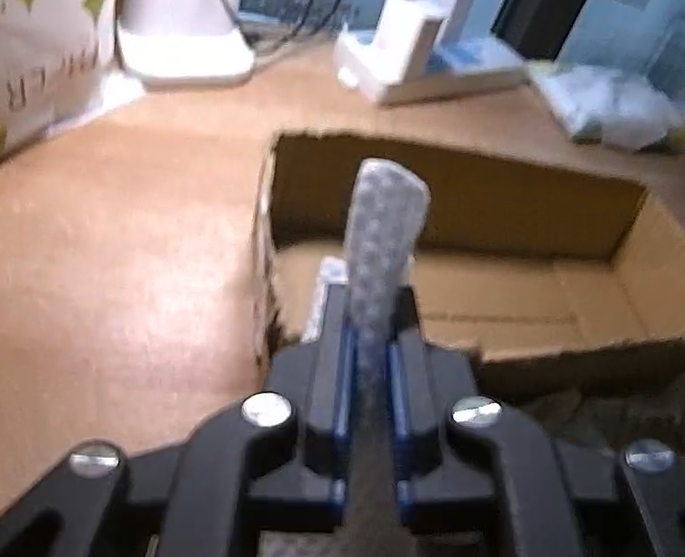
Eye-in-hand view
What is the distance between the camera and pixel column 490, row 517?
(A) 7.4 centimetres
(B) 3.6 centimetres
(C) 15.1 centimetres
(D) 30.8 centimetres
(A)
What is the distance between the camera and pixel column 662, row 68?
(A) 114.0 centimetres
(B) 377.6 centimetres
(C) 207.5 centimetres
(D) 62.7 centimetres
(C)
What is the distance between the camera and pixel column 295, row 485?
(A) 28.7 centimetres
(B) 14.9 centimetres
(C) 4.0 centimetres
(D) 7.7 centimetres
(D)
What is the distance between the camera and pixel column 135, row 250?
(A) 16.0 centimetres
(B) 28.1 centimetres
(B)
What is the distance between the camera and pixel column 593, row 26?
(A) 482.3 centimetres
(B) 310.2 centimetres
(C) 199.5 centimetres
(C)
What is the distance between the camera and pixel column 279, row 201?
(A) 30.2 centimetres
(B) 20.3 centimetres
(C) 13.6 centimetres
(A)
